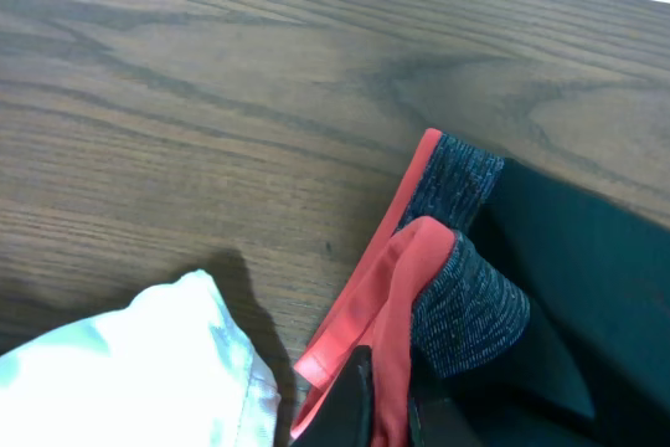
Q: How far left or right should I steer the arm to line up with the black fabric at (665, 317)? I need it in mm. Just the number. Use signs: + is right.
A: 152
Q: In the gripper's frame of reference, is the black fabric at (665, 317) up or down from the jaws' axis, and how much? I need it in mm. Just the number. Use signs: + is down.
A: 69
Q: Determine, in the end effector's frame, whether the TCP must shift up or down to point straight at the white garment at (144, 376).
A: down
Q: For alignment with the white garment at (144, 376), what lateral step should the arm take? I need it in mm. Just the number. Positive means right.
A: -101
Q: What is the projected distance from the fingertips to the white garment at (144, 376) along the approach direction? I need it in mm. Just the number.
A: 50
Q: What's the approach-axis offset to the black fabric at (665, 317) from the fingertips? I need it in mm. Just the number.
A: 103
